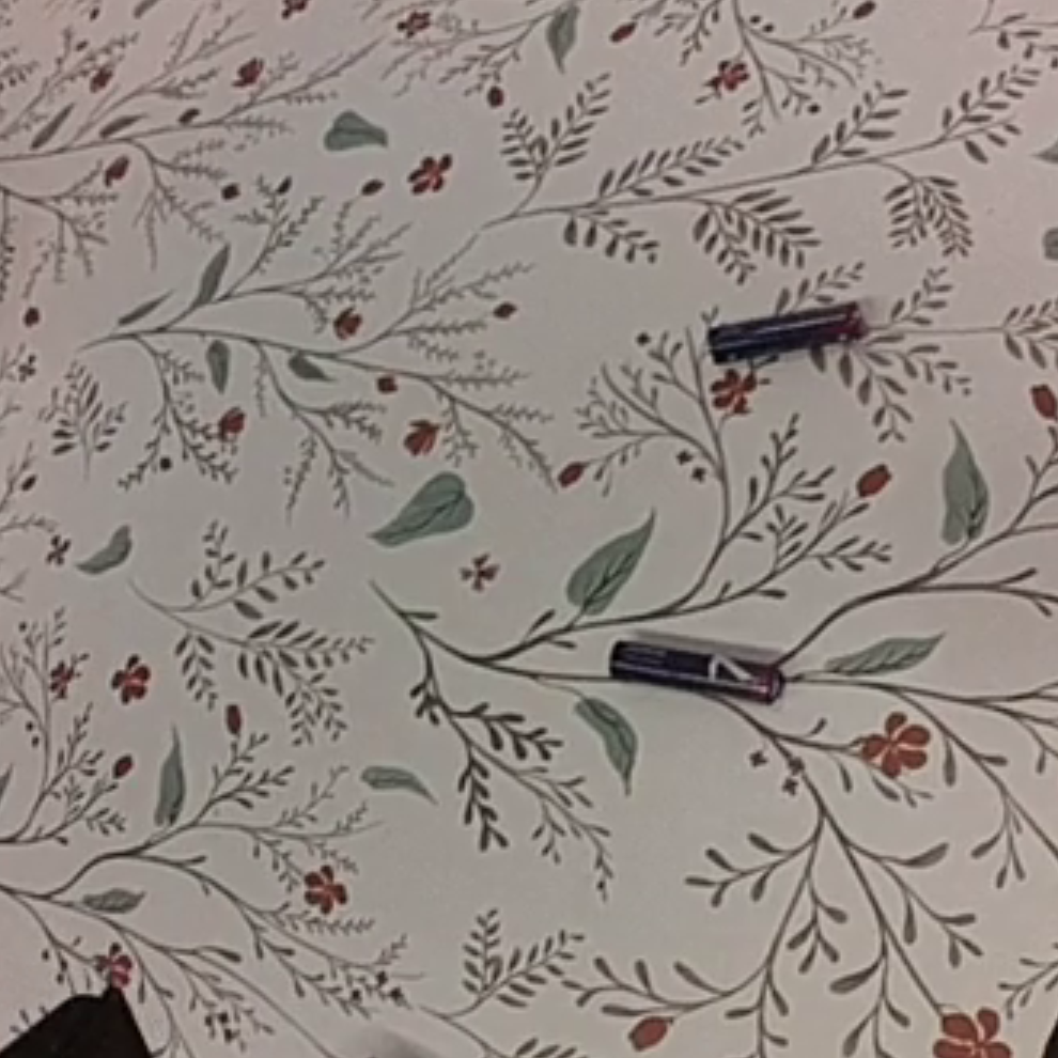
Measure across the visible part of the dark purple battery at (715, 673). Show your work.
True size ≈ 4.6 cm
Edges: (610, 658), (784, 684)
Size in the image = √((784 - 610)² + (684 - 658)²) = 176 px
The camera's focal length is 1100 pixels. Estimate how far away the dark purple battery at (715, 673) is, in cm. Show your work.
Depth = focal length × true size / size in the image = 1100 × 4.6 / 176 = 28.8 cm
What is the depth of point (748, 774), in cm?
26.5
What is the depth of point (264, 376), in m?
0.364
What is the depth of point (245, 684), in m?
0.327
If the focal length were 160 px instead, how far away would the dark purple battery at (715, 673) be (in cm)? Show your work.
Depth = focal length × true size / size in the image = 160 × 4.6 / 176 = 4.2 cm
